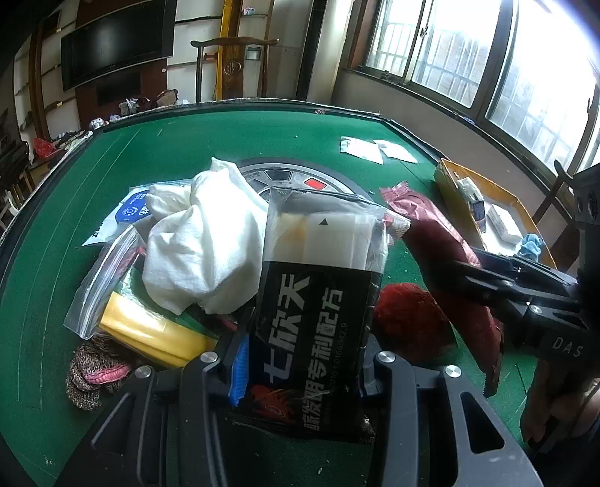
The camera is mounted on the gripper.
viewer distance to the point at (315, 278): 0.085 metres.
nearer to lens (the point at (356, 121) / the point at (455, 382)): The point at (455, 382).
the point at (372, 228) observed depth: 0.084 metres.
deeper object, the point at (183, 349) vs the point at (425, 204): The point at (425, 204).
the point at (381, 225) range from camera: 0.085 metres.
